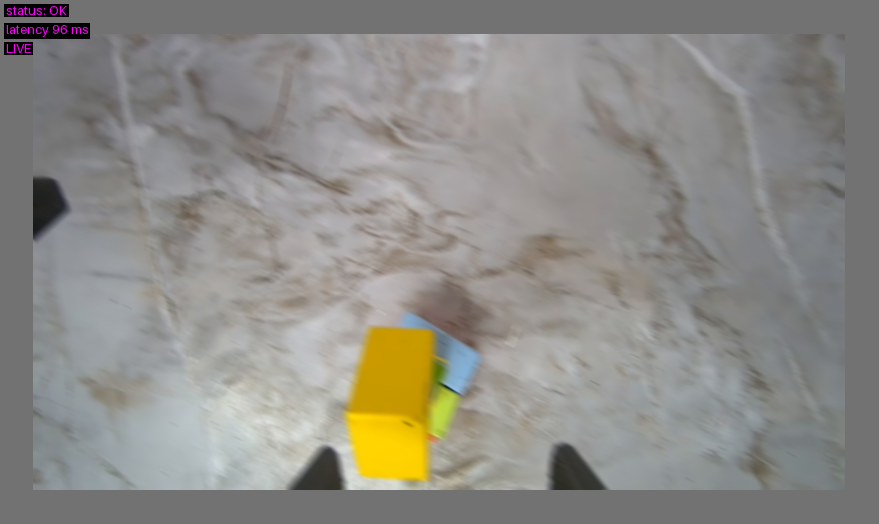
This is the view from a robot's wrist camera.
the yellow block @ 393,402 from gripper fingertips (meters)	0.047
